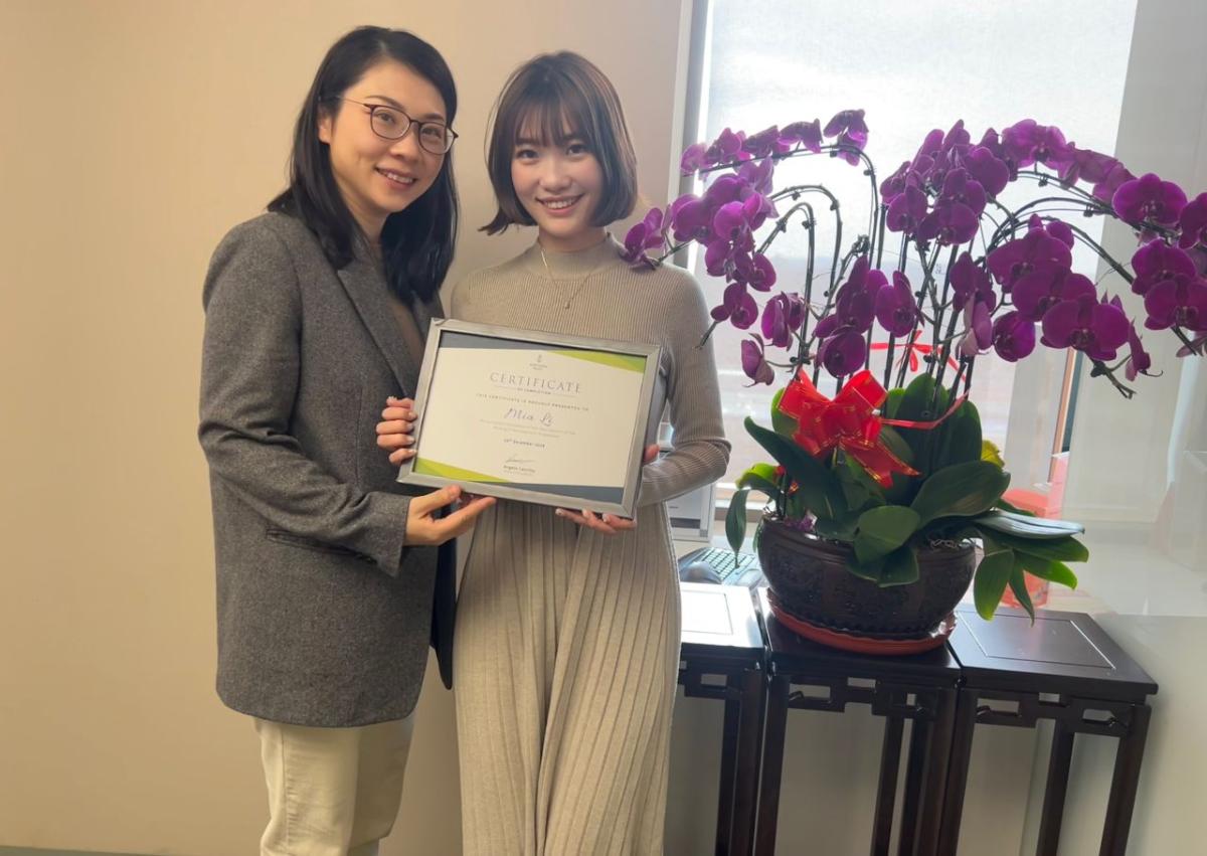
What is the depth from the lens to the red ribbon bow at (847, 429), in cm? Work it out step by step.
Edge pixels: (783, 391), (917, 473)
Real size across the view ≈ 20.8 cm
Size in pixels = √((917 − 783)² + (473 − 391)²) = 157 px
Focal length ≈ 860 px
Depth = focal length × real size / size in pixels = 860 × 20.8 / 157 = 113.9 cm
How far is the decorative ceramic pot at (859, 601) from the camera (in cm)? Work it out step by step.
Edge pixels: (758, 551), (972, 581)
Real size across the view ≈ 31.4 cm
Size in pixels = √((972 − 758)² + (581 − 551)²) = 216 px
Depth = focal length × real size / size in pixels = 860 × 31.4 / 216 = 125.0 cm
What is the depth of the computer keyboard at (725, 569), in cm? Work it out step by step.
Edge pixels: (677, 563), (761, 569)
Real size across the view ≈ 17.2 cm
Size in pixels = √((761 − 677)² + (569 − 563)²) = 84 px
Depth = focal length × real size / size in pixels = 860 × 17.2 / 84 = 176.1 cm
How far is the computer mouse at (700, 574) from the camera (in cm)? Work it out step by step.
Edge pixels: (679, 573), (719, 576)
Real size across the view ≈ 7.8 cm
Size in pixels = √((719 − 679)² + (576 − 573)²) = 40 px
Depth = focal length × real size / size in pixels = 860 × 7.8 / 40 = 167.7 cm
